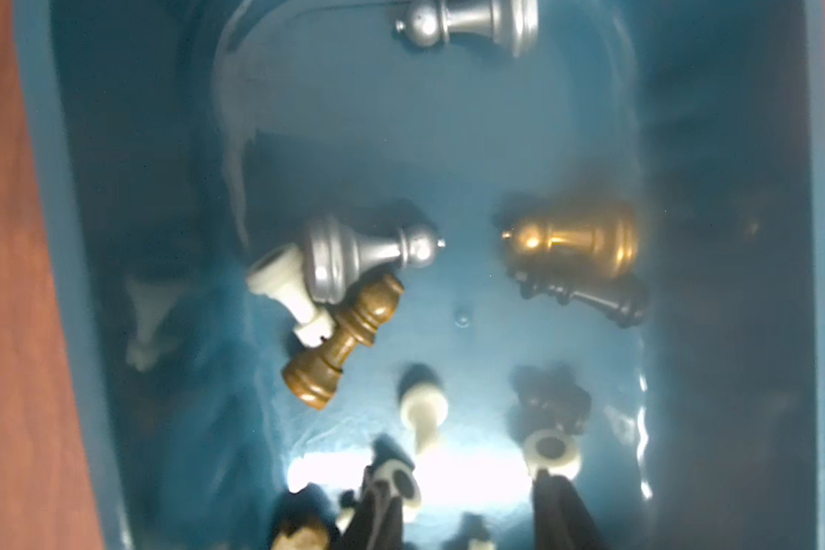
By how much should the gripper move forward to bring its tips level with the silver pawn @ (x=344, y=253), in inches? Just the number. 2.3
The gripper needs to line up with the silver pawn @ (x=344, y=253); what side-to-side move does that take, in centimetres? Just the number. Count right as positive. -3.8
